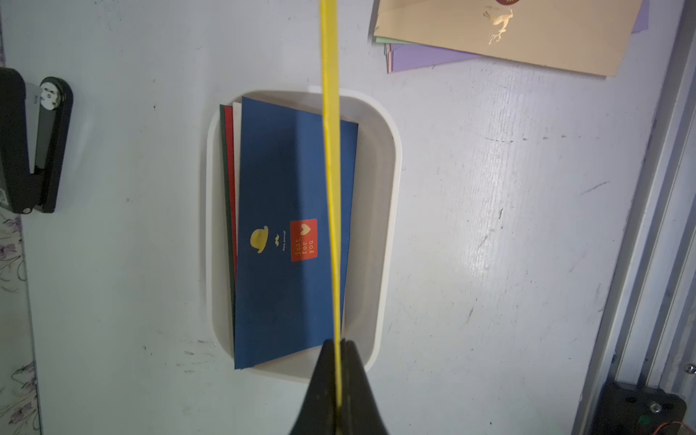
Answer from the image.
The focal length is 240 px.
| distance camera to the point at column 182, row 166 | 11 in |
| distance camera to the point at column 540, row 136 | 9 in |
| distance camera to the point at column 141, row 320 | 13 in |
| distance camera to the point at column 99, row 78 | 11 in |
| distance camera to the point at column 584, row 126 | 9 in |
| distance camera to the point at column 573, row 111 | 9 in |
